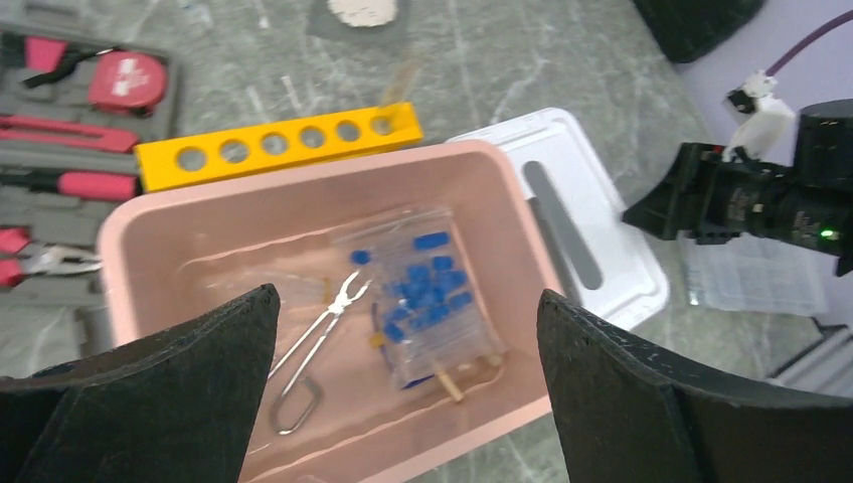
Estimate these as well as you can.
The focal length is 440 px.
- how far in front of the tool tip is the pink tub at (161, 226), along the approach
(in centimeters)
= 10.4
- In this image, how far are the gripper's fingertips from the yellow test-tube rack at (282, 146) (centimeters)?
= 26.1
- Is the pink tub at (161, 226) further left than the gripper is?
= yes
